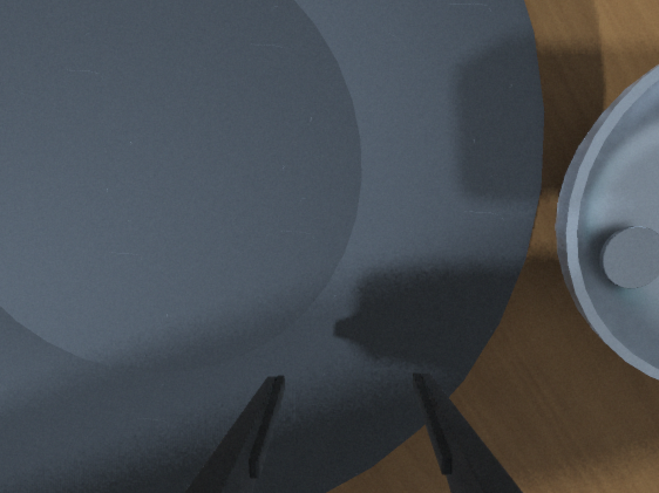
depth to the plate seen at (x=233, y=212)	0.135 meters
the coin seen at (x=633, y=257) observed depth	0.126 meters
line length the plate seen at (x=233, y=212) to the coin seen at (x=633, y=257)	0.140 meters
